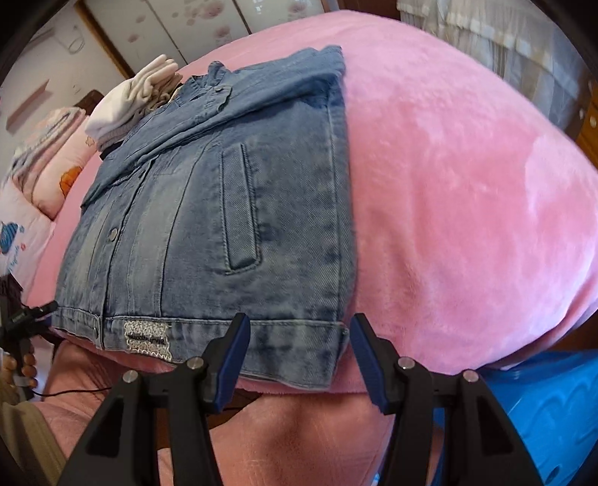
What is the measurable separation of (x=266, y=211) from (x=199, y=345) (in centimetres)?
11.0

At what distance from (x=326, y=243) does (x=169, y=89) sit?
746 millimetres

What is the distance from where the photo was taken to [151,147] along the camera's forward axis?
311 mm

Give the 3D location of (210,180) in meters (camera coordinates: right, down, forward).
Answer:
(-0.082, -0.060, 0.200)

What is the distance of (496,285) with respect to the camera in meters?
0.100

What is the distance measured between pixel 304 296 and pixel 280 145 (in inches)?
5.40

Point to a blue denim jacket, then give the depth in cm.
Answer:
(223, 208), 17.9 cm

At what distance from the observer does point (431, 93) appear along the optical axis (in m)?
0.183

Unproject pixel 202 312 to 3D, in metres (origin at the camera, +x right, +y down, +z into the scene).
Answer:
(-0.069, 0.049, 0.151)

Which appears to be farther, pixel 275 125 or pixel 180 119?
pixel 180 119

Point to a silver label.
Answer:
(147, 333)

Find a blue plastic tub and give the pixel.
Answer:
[544,413]

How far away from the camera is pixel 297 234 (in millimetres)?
152

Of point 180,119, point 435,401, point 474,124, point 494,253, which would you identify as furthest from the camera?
point 180,119

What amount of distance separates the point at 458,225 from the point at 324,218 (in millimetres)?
89

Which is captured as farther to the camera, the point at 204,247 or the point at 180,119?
the point at 180,119

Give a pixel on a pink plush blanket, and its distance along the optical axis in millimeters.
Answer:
[468, 205], 122 millimeters

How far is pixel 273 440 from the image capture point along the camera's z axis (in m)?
0.130

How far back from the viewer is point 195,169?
0.220 meters

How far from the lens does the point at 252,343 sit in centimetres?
13.4

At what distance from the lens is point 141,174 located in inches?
11.00
